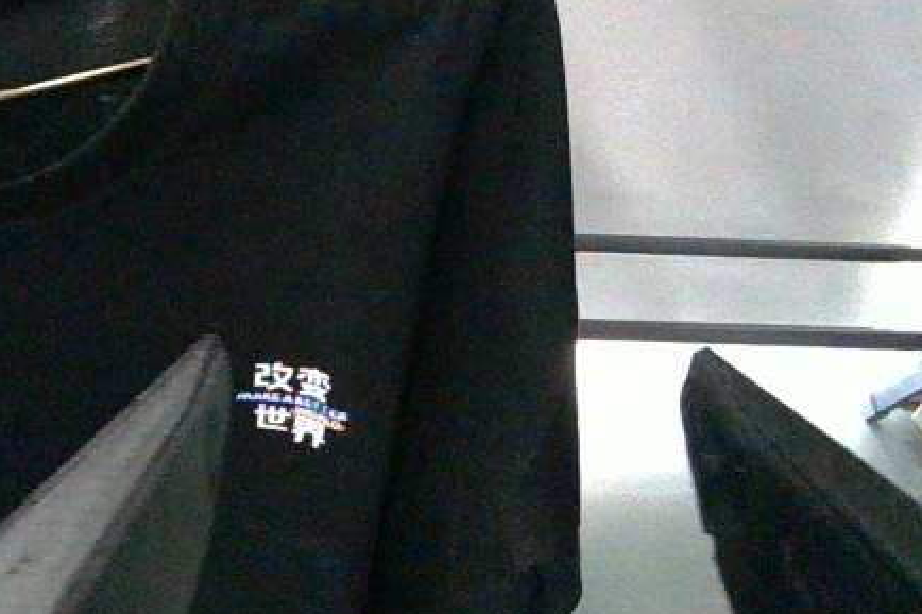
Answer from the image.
forward gripper travel left to the black T-shirt at pixel (x=328, y=179): 0.16 m
the black T-shirt at pixel (x=328, y=179) lateral side vs the fingertips: left
